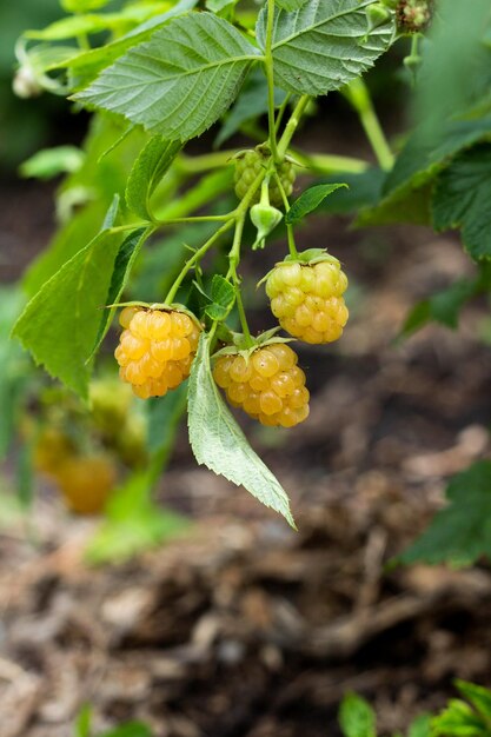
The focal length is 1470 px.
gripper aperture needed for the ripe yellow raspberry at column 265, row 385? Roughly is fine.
2 centimeters
